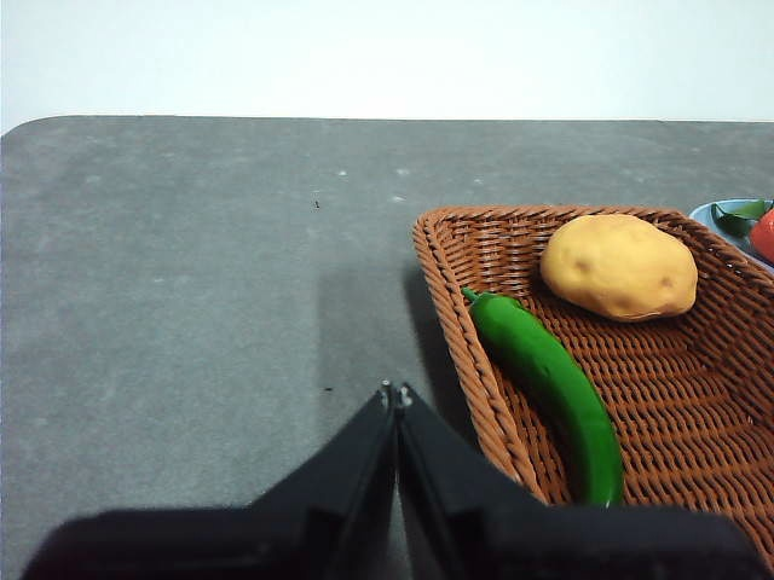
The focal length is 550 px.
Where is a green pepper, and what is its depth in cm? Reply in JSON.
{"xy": [514, 337], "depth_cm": 28.7}
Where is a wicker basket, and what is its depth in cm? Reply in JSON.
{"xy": [683, 383], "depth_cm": 30.7}
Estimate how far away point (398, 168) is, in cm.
59.4
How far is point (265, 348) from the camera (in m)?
0.330
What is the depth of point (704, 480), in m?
0.252
